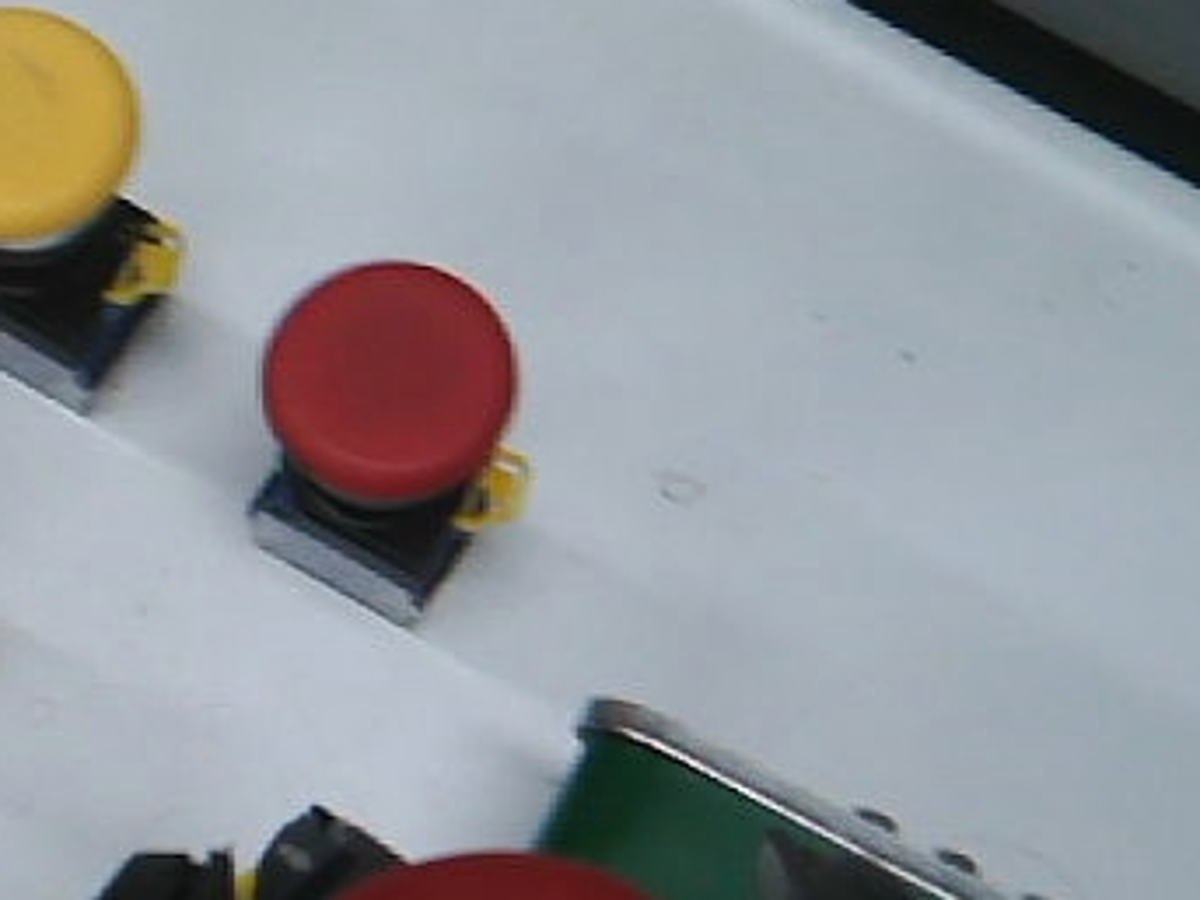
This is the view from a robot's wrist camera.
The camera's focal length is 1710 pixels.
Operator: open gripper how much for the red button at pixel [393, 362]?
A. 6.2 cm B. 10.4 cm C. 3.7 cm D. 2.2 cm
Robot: C.
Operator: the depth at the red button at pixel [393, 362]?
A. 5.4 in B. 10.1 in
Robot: B.
